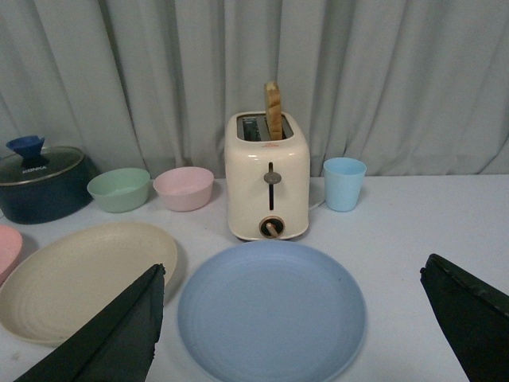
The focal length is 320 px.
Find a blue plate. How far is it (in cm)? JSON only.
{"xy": [270, 311], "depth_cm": 39.9}
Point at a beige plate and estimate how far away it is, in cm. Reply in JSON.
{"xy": [80, 274], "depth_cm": 46.4}
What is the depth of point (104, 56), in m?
0.563
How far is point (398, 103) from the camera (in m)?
0.613
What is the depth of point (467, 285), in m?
0.079
